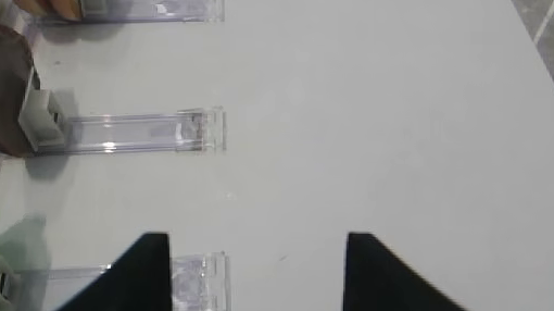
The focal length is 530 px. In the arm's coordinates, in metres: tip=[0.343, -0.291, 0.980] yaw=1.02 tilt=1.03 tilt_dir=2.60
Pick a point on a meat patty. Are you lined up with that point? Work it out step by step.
Meat patty: pixel (1, 88)
Going straight down, the gripper lands: below the picture
Gap right in the picture ≈ -0.165 m
Gap up in the picture ≈ 0.188 m
Picture right, in the arm's axes = (cos(yaw), sin(yaw)) = (cos(1.02), sin(1.02)) = (0.523, 0.852)
Picture up, in the arm's axes = (-sin(yaw), cos(yaw)) = (-0.852, 0.523)
Move = gap right · picture right + gap up · picture up = -0.165 · (0.523, 0.852) + 0.188 · (-0.852, 0.523) = (-0.246, -0.042) m
Goal = tip + move = (0.343, -0.291) + (-0.246, -0.042) = (0.097, -0.333) m
Distance to move = √((-0.246)² + (-0.042)²) = 0.250 m
Lined up (within 0.02 m)? 0.250 ≥ 0.02, so no
